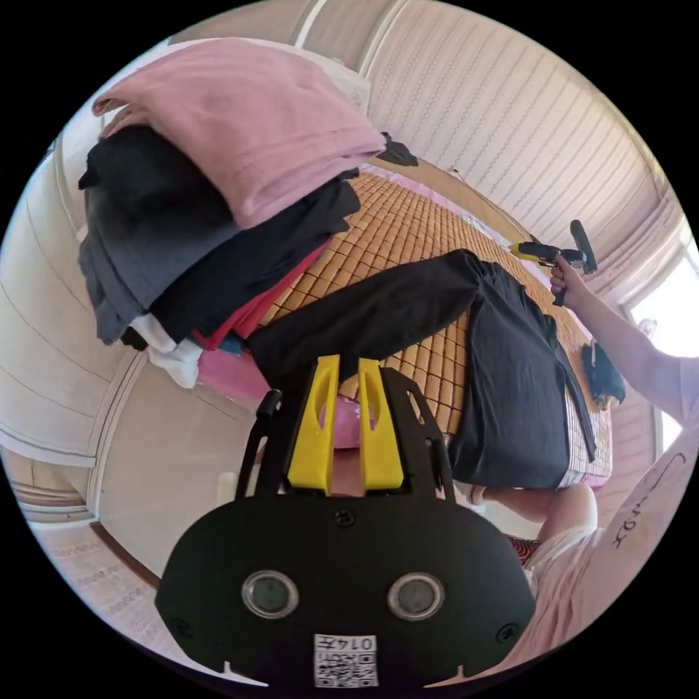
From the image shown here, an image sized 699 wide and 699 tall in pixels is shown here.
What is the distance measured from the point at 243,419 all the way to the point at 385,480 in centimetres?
85.1

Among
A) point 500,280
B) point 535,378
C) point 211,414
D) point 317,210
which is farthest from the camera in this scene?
point 211,414

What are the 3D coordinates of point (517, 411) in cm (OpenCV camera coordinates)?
(35.4, 11.8, 34.6)

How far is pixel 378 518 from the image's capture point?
0.04 m

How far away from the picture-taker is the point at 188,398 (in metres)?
0.70

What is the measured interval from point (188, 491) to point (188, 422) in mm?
297

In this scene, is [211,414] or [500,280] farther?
[211,414]

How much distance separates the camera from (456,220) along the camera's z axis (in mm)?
668

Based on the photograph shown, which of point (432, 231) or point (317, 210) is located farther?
point (432, 231)

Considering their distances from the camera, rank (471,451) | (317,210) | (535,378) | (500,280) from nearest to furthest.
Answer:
1. (317,210)
2. (471,451)
3. (535,378)
4. (500,280)

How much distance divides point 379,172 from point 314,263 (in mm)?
795

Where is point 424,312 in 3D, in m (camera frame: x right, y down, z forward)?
(0.137, -0.085, 0.373)

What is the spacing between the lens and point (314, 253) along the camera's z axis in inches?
11.73

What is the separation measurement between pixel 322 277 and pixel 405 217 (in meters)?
0.41

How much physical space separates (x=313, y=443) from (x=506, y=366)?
479mm

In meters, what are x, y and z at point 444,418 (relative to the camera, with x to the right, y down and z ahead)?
(0.144, 0.096, 0.292)

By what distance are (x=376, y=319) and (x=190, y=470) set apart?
3.003 ft

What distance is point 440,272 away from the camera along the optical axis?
0.45 m

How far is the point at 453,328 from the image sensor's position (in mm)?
389

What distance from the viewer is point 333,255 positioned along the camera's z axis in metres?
0.38

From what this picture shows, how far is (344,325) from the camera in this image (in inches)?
12.56

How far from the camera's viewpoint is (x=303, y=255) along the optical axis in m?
0.26
